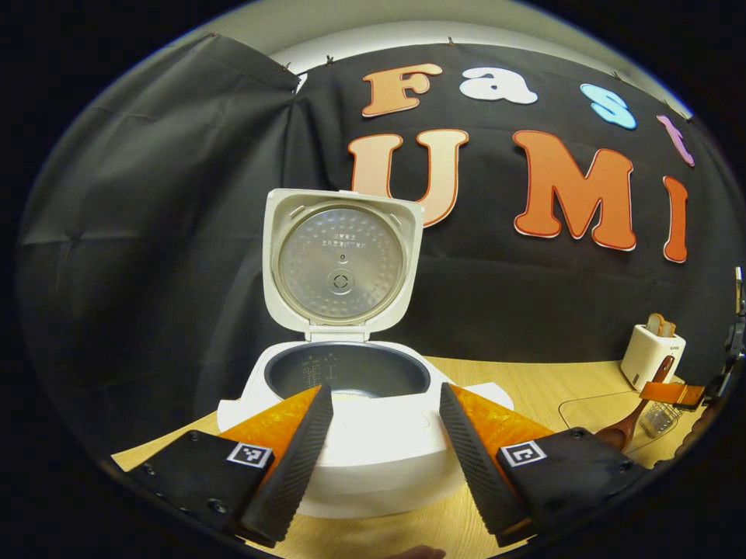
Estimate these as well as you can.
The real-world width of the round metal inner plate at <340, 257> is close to 7.7 inches.
